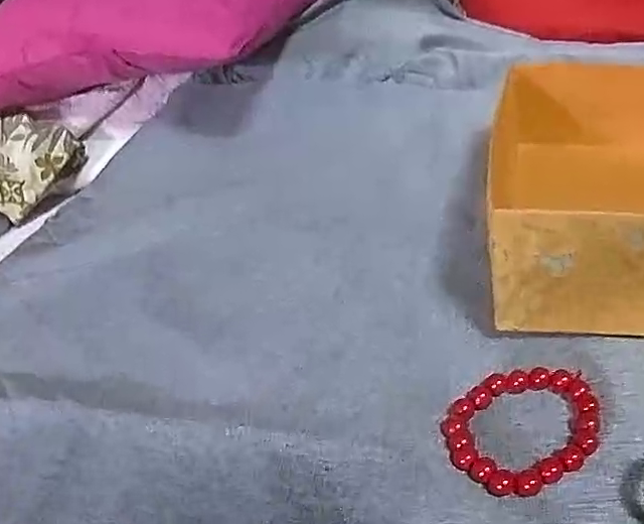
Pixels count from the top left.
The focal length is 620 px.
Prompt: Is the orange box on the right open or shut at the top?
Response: Open at the top

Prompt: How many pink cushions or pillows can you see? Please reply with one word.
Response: One

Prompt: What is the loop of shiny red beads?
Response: It looks like a beaded bracelet.

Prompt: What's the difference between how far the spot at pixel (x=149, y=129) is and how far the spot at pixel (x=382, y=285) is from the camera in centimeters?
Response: 26.3

